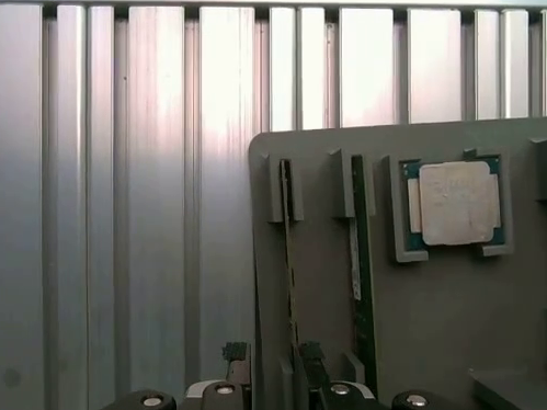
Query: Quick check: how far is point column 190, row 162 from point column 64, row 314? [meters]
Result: Best guess: 0.110 m.
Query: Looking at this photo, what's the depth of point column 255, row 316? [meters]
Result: I'd estimate 0.241 m.
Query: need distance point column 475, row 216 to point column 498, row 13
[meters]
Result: My estimate is 0.124 m.
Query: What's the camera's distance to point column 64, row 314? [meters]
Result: That's 0.232 m.
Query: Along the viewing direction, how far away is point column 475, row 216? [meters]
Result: 0.233 m from the camera.
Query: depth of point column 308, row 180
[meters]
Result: It's about 0.239 m away.
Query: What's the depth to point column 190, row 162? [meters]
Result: It's about 0.245 m away.
